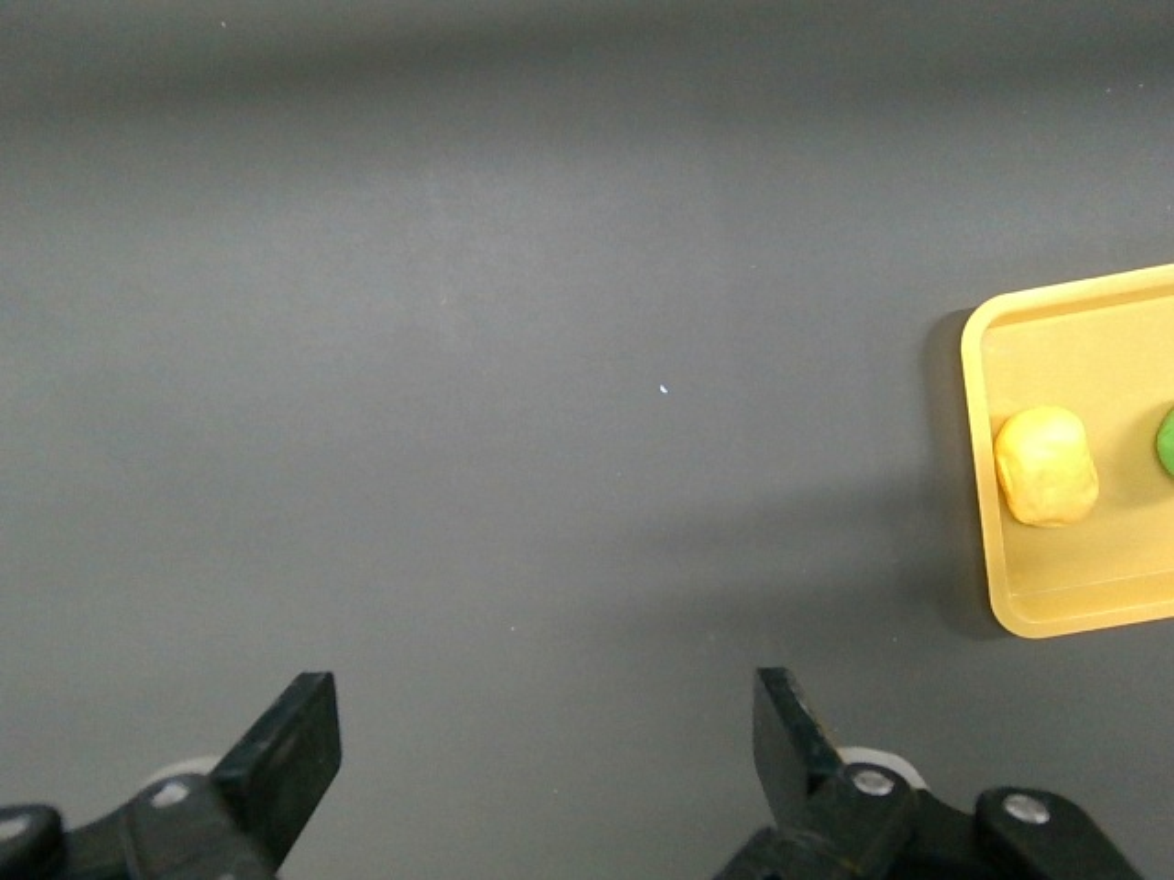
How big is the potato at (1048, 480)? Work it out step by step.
Physical size ≈ 8.7 cm
Edges: (1029, 409), (1061, 525)
Apparent size = sqrt((1061 - 1029)^2 + (525 - 409)^2) = 120 px
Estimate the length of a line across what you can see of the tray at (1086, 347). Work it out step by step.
Physical size ≈ 26.4 cm
Edges: (1067, 283), (1067, 633)
Apparent size = 633 - 283 = 350 px
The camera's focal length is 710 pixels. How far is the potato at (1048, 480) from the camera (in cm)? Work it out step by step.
Distance from the camera = focal length * physical size / apparent size = 710 * 8.7 / 120 = 51.5 cm
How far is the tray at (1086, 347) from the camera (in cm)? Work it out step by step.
Distance from the camera = focal length * physical size / apparent size = 710 * 26.4 / 350 = 53.6 cm
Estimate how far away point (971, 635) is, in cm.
56.7
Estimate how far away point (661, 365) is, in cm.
54.7
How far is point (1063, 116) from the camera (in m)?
0.524
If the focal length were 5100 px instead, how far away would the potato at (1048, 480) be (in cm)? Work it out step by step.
Distance from the camera = focal length * physical size / apparent size = 5100 * 8.7 / 120 = 369.8 cm
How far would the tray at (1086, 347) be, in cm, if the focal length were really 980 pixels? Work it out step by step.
Distance from the camera = focal length * physical size / apparent size = 980 * 26.4 / 350 = 73.9 cm
